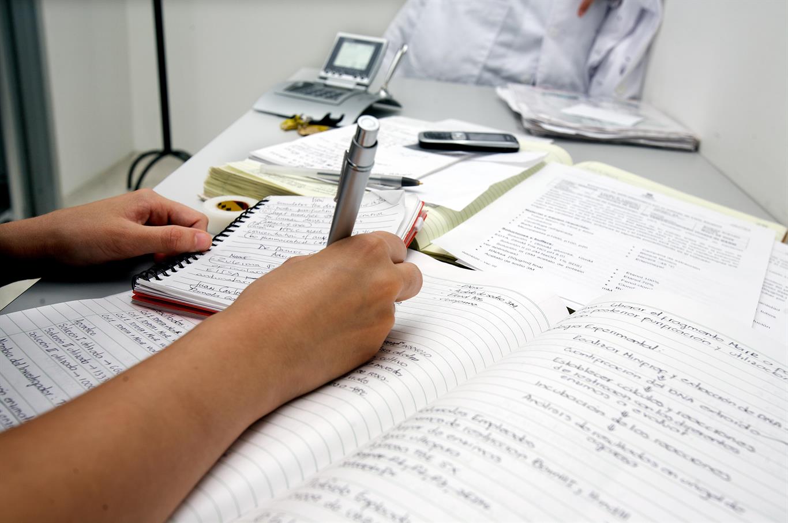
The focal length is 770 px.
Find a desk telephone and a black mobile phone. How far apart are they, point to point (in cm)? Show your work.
Desk telephone: pixel (337, 84), depth ≈ 94.0 cm
Black mobile phone: pixel (469, 141), depth ≈ 70.2 cm
Gap across the image ≈ 17.3 cm
Depth gap = 94.0 − 70.2 = 23.8 cm
Distance = √(gap across the image² + depth gap²) = √(17.3² + 23.8²) = 29.4 cm
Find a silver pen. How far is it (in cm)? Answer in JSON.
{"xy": [336, 175], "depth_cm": 60.3}
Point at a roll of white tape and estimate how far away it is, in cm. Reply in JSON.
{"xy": [224, 210], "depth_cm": 54.6}
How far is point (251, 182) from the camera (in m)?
0.59
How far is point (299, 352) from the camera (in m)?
0.38
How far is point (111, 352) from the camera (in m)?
0.40
